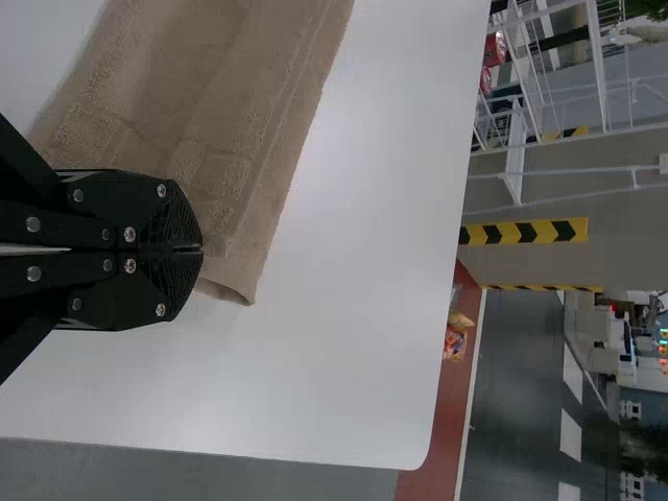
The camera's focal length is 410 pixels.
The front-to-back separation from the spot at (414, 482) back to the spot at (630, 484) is 8988 mm.
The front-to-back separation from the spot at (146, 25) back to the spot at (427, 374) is 297 mm.
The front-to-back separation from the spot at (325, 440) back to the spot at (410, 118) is 167 mm.
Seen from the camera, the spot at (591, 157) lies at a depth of 2270 mm.
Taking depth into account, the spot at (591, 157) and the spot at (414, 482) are 2043 mm apart.
